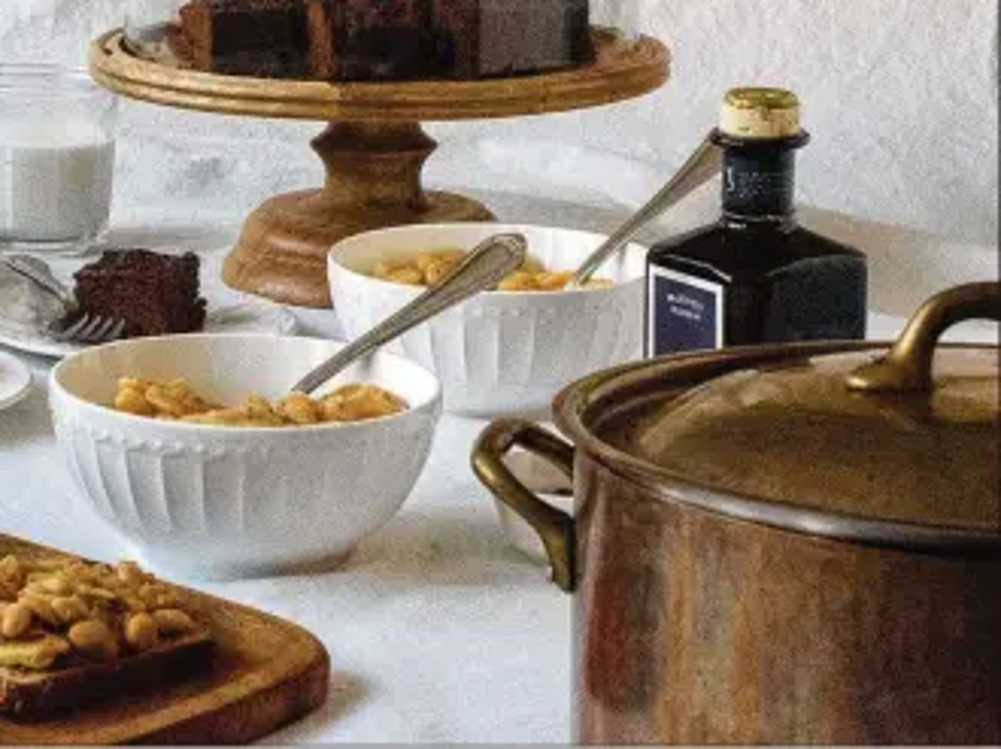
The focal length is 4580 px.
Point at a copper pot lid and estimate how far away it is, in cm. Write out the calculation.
Location: (820, 429)
Endpoints: (565, 429), (999, 429)
Size in the image = 999 − 565 = 434 px
True size ≈ 15.5 cm
Depth = focal length × true size / size in the image = 4580 × 15.5 / 434 = 163.6 cm
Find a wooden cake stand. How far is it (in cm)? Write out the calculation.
Location: (365, 144)
Endpoints: (110, 89), (662, 83)
Size in the image = √((662 − 110)² + (89 − 83)²) = 552 px
True size ≈ 29.8 cm
Depth = focal length × true size / size in the image = 4580 × 29.8 / 552 = 247.3 cm
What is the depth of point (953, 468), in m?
1.61
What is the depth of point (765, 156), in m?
2.07
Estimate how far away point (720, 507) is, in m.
1.62
